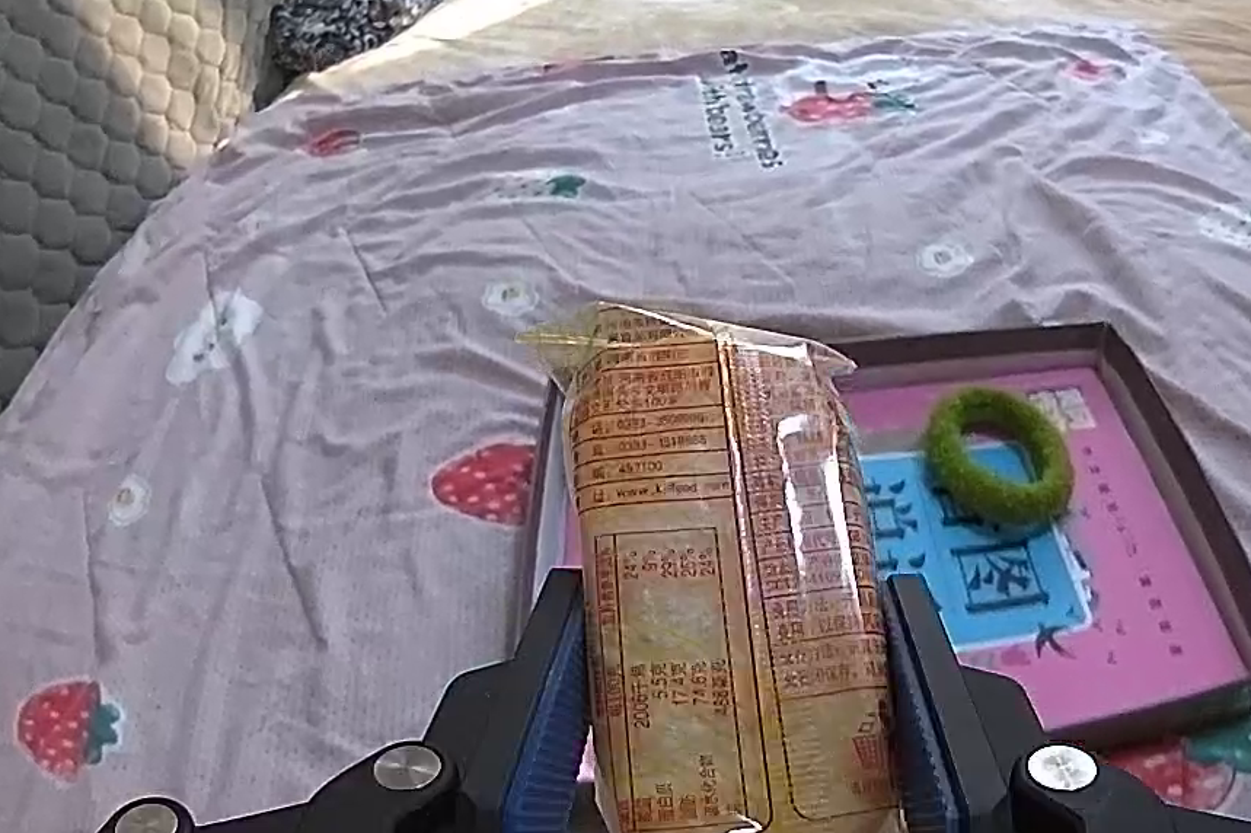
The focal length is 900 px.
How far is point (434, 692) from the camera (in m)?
0.343
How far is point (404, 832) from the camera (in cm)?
6.9
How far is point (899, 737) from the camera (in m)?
0.096
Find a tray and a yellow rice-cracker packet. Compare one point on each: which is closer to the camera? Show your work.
Tray: at (1135, 624), depth ≈ 34.7 cm
Yellow rice-cracker packet: at (739, 642), depth ≈ 10.5 cm
Compare the depths: 10.5 < 34.7
Closer to the camera: yellow rice-cracker packet
